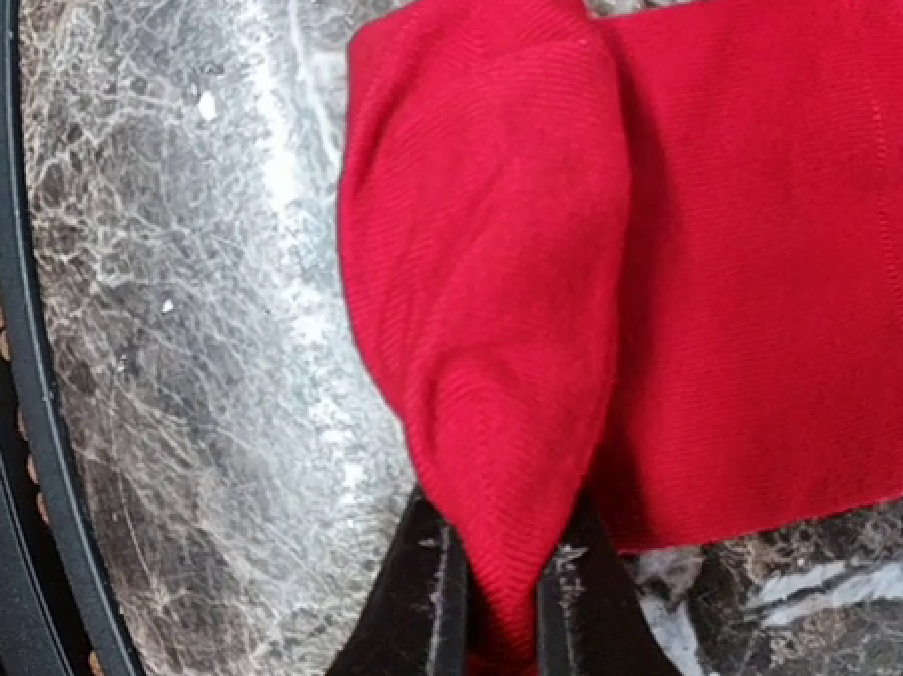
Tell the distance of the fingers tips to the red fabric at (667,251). 3.9 cm from the fingertips.
